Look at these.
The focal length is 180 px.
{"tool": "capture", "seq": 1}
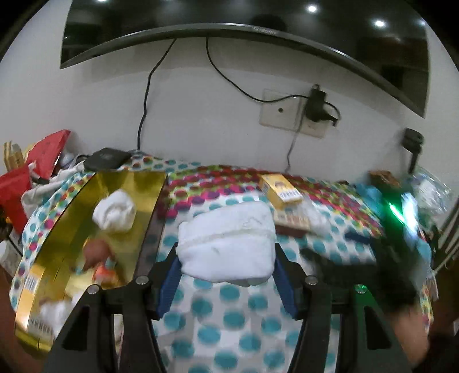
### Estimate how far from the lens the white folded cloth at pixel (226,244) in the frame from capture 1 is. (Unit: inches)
3.5 inches

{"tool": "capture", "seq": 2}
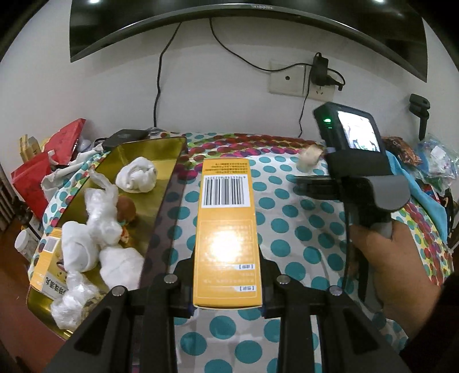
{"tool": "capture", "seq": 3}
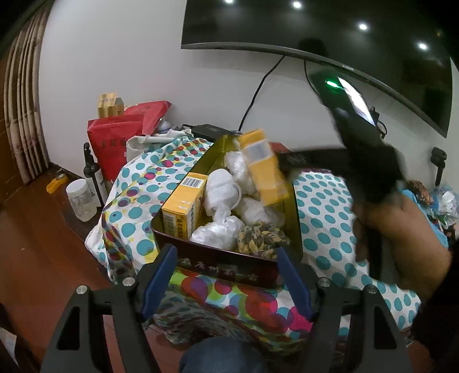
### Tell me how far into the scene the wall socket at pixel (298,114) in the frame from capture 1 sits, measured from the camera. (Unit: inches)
13.8 inches

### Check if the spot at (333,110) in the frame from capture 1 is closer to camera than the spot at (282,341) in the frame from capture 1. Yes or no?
no

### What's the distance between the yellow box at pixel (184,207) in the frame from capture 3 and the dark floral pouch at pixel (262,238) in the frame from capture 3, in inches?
3.5 inches

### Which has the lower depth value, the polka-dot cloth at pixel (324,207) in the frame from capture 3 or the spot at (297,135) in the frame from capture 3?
the polka-dot cloth at pixel (324,207) in the frame from capture 3

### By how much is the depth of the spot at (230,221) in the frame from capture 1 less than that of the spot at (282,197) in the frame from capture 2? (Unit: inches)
6.5 inches

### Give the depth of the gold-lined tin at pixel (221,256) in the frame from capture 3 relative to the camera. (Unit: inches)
6.0 inches

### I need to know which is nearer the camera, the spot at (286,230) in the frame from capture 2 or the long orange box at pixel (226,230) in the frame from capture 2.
the long orange box at pixel (226,230) in the frame from capture 2

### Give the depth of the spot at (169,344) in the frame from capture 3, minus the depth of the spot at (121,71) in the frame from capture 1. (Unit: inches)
8.1 inches

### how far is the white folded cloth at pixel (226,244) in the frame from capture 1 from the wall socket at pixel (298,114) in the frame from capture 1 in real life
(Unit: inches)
14.8 inches

